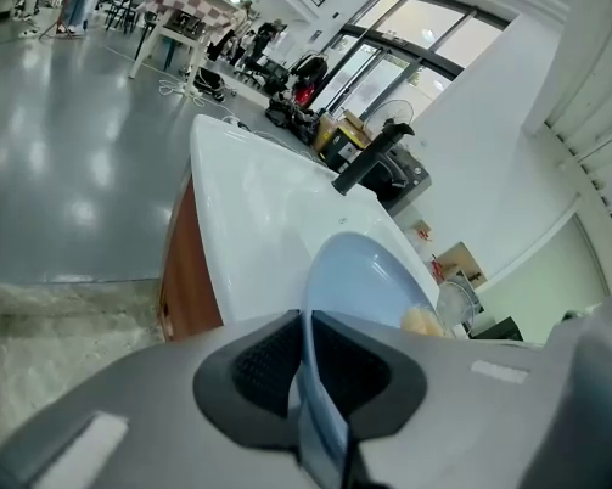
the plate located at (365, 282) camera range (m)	0.181
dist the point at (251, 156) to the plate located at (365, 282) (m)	0.208
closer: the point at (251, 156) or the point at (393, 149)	point at (251, 156)
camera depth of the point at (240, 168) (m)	0.194
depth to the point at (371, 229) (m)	0.436
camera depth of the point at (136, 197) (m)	0.516
